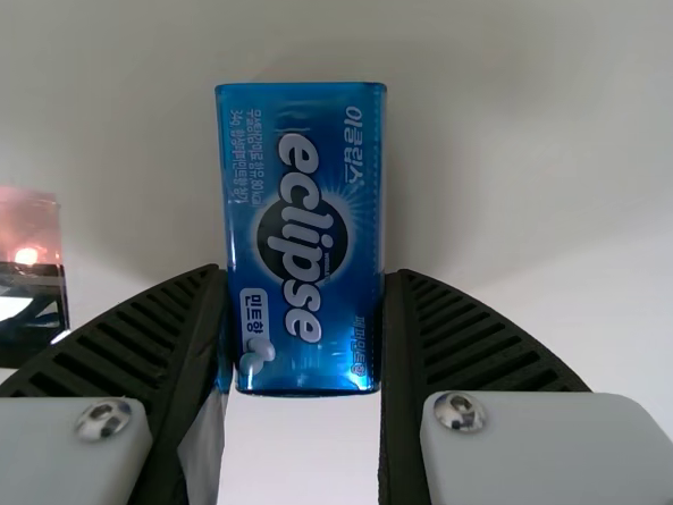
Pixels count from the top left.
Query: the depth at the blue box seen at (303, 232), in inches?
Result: 4.1 in
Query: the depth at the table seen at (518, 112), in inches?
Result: 4.6 in
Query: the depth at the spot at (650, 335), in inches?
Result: 5.7 in
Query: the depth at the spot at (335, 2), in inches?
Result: 4.2 in
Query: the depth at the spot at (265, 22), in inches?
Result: 4.2 in
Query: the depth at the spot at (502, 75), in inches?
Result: 4.5 in
